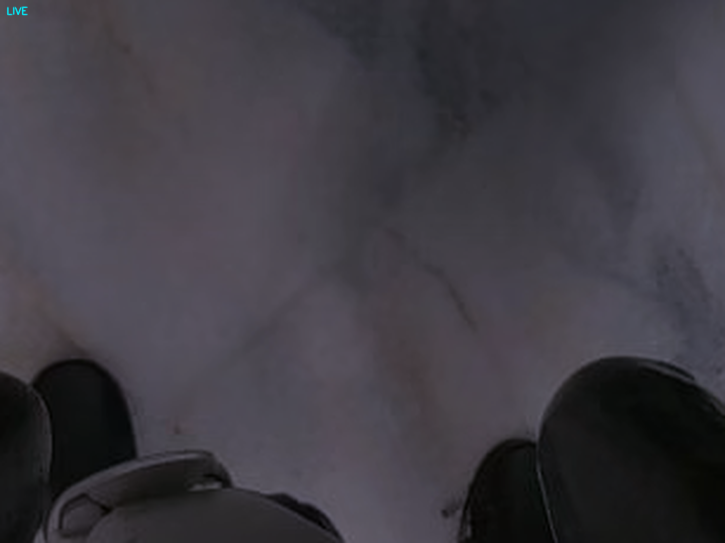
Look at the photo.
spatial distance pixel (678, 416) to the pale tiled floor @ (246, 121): 57.0 cm
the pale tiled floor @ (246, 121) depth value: 64.0 cm
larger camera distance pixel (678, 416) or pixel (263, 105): pixel (263, 105)
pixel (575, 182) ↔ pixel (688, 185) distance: 8.8 cm
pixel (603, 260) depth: 71.3 cm
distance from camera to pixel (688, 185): 73.3 cm
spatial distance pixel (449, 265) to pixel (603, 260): 11.4 cm
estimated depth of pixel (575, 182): 70.7 cm
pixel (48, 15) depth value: 60.4 cm
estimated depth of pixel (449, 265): 67.9 cm
